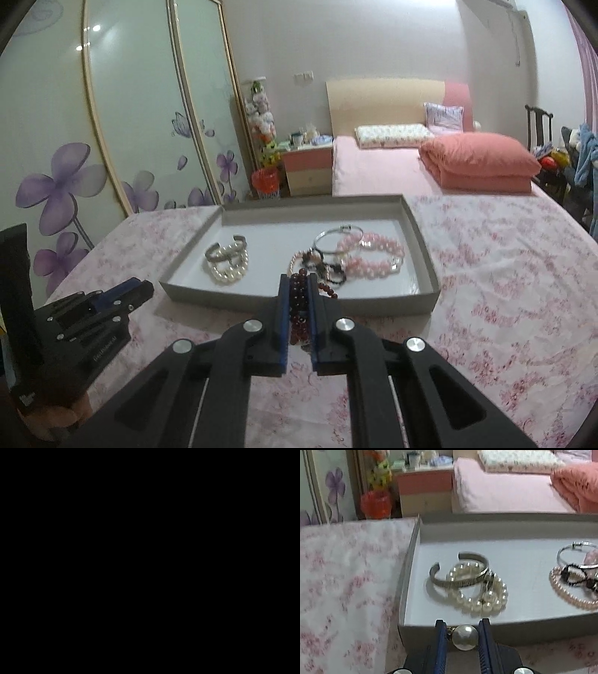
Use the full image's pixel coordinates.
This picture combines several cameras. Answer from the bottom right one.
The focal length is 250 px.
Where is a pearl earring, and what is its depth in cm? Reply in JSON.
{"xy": [465, 637], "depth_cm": 12.5}
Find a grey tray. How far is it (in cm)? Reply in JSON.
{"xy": [544, 627], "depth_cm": 19.2}
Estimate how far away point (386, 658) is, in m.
0.196
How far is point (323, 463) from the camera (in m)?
1.381
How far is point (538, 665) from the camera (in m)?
0.189
